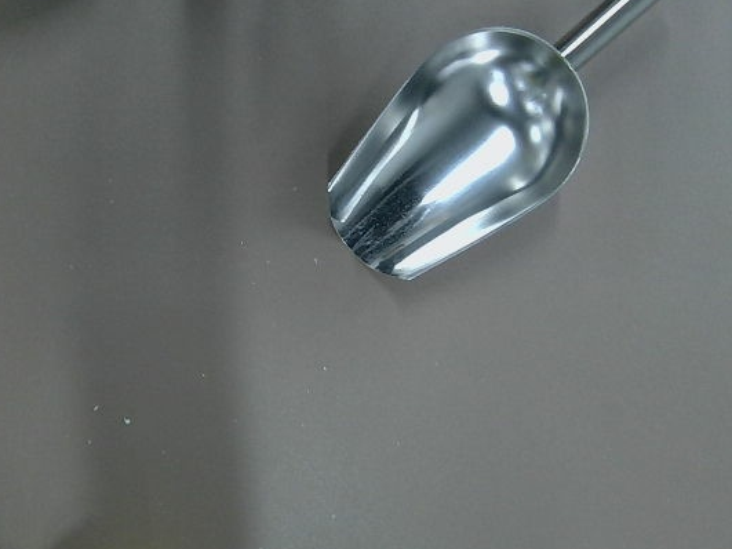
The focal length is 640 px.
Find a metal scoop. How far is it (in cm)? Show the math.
Position in the image: (461, 175)
Edge pixels: (470, 33), (583, 146)
Apparent span = √((583 − 470)² + (146 − 33)²) = 160 px
Actual span ≈ 8.4 cm
Depth = focal length × actual span ÷ apparent span = 640 × 8.4 ÷ 160 = 33.6 cm
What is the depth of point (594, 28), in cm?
32.6
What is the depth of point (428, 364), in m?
0.373
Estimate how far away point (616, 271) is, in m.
0.375
